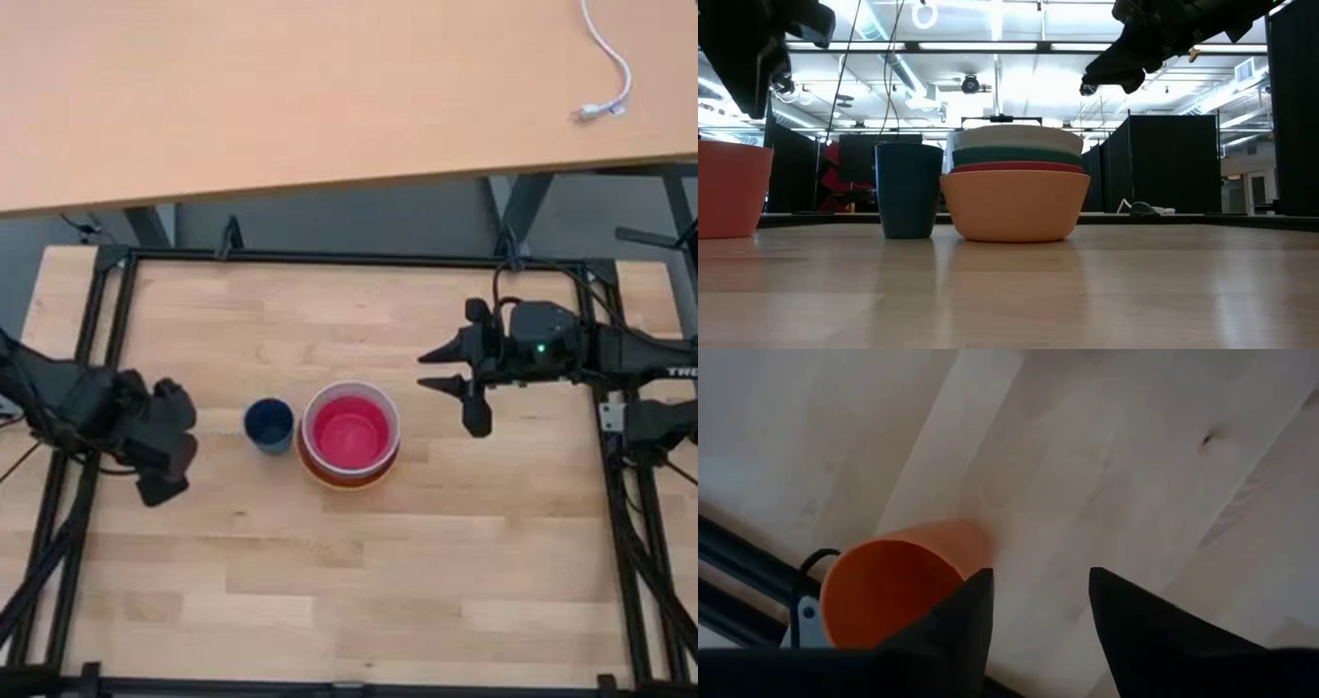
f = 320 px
How much lateral travel brings the tool tip in line with the black frame rail @ (x=735, y=558) in mm? Leave out the unit. Count left as positive. 237
From the tips of the fingers, how far forward along the approach axis is the black frame rail @ (x=735, y=558) in mm? Leave out the unit. 135
